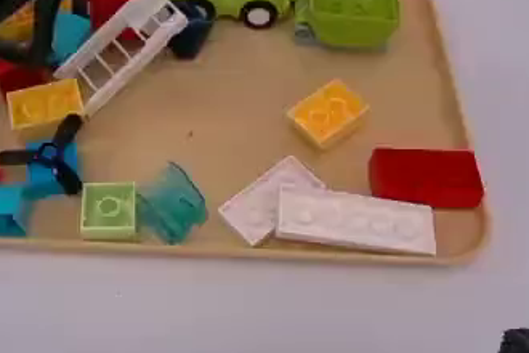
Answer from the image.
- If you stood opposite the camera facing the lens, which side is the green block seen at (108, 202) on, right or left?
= right
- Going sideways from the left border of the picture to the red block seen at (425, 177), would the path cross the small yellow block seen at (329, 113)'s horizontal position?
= yes
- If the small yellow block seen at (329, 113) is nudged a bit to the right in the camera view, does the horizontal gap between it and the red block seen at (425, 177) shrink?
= yes
